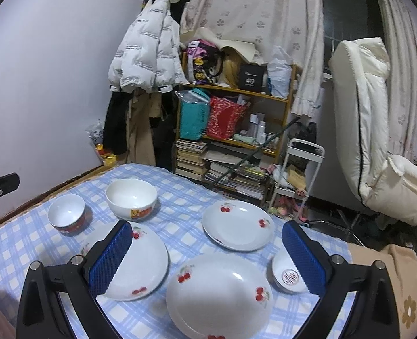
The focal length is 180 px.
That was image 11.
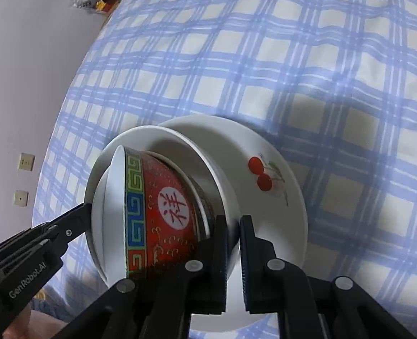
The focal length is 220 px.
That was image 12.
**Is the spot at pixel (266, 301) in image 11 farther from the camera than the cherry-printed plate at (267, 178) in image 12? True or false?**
true

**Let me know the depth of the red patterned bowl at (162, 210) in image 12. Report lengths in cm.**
10 cm

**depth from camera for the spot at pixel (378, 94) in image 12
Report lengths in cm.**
13 cm

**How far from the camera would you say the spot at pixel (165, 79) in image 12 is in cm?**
24 cm

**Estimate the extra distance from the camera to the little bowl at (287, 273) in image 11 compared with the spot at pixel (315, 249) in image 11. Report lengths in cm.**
24 cm

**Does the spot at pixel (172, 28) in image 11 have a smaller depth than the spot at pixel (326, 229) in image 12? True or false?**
false

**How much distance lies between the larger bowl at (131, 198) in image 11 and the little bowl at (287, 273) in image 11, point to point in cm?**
43 cm

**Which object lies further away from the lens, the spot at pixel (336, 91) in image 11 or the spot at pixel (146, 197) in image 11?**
the spot at pixel (336, 91) in image 11

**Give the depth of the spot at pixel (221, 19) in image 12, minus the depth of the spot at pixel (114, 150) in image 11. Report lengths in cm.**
-91 cm

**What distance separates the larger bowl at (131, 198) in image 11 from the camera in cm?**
45 cm

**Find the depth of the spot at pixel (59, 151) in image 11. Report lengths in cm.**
91 cm

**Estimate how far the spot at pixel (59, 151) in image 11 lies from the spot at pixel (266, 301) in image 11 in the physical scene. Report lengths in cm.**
138 cm

